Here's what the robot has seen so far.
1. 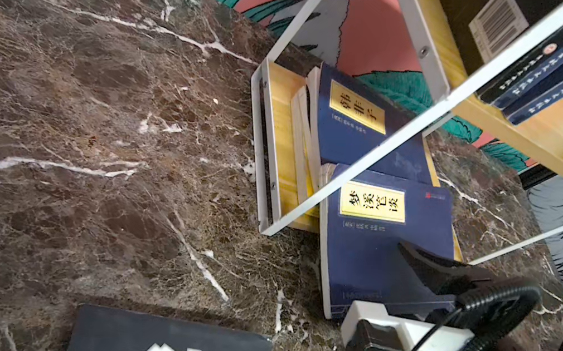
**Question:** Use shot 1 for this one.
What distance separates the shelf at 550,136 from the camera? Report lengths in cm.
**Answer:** 32.5 centimeters

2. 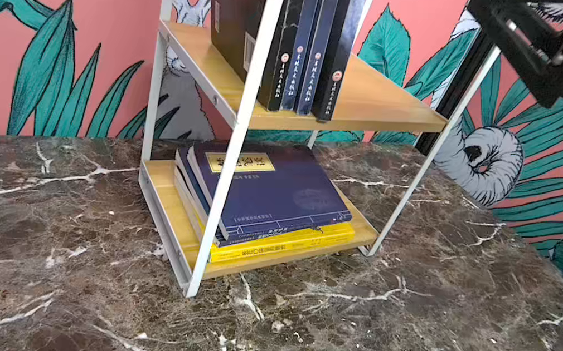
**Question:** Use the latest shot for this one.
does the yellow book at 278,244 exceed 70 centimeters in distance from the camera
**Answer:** No

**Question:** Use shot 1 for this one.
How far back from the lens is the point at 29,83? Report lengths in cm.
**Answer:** 30.8 centimeters

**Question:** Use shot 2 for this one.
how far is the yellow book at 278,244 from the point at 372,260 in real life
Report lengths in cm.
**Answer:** 18.7 centimeters

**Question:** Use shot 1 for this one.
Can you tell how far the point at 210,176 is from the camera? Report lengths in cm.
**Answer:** 37.1 centimeters

